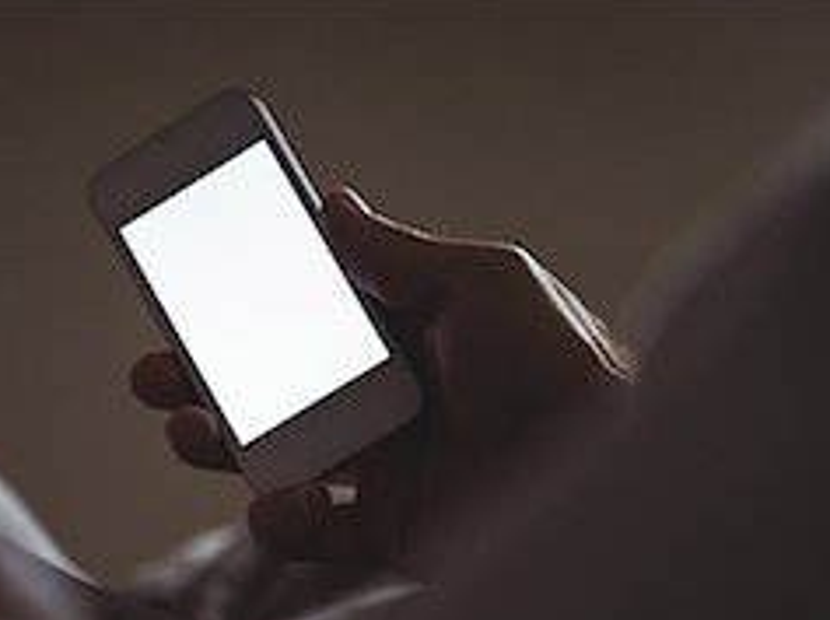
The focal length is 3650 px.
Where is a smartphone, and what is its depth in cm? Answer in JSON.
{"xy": [253, 292], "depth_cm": 109.5}
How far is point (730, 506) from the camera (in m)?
0.65
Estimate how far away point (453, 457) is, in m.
1.03
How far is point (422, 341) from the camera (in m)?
1.04
